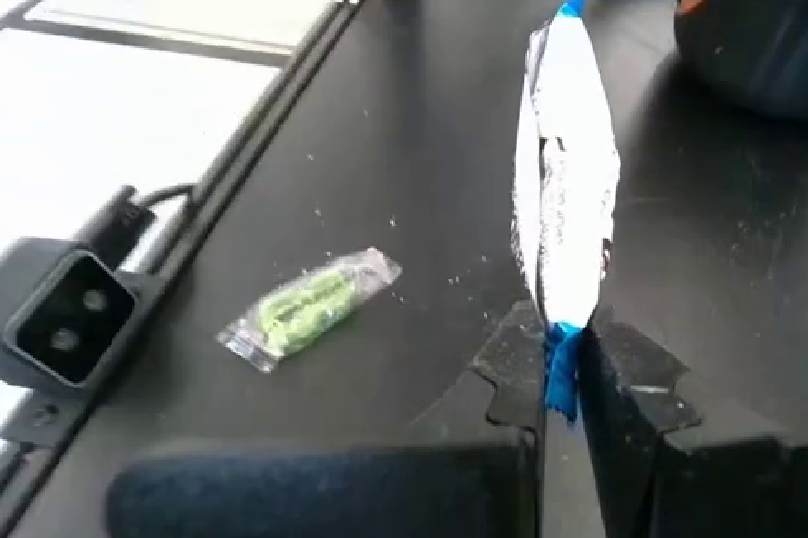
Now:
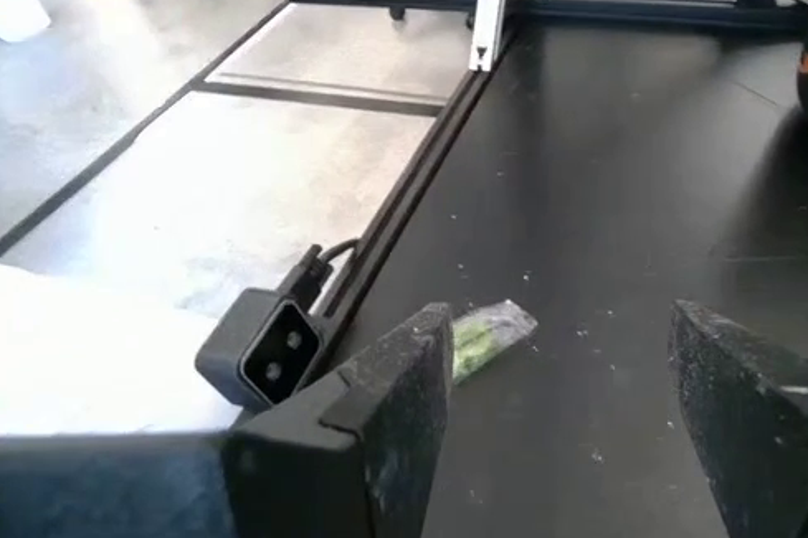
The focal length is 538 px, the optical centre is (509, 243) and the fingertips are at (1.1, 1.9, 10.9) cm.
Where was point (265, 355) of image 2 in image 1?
[50, 320]
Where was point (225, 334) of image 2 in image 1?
out of view
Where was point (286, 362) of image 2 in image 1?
[86, 327]
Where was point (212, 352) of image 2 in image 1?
out of view
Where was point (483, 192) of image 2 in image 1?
[346, 131]
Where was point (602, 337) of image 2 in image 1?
[475, 283]
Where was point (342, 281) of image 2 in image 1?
[174, 233]
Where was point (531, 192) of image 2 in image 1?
[400, 132]
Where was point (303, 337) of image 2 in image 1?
[110, 297]
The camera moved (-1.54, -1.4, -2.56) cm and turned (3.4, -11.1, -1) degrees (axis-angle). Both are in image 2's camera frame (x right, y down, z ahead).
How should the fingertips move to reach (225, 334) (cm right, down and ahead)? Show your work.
Match in image 1: out of view, so can't triangulate
Depth ≈ 24.0 cm
Right of the camera = (x - centre x) × depth / focal length = (225 - 509) × 24.0 / 538 = -12.7 cm
Down from the camera = (y - centre y) × depth / focal length = (334 - 243) × 24.0 / 538 = 4.1 cm
From the fingertips = (right, down, depth) - fingertips = (-12.7, 4.1, 24.0) - (1.1, 1.9, 10.9) = (-13.8, 2.2, 13.1) cm
Between the fingers? no
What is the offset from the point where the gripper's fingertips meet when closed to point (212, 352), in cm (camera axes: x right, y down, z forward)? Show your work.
Match in image 1: out of view, so can't triangulate
Depth ≈ 23.4 cm
Right of the camera ≈ -13.1 cm
Down from the camera ≈ 4.8 cm
From the fingertips = (right, down, depth) - fingertips = (-13.1, 4.8, 23.4) - (1.1, 1.9, 10.9) = (-14.2, 2.9, 12.5) cm
Between the fingers? no
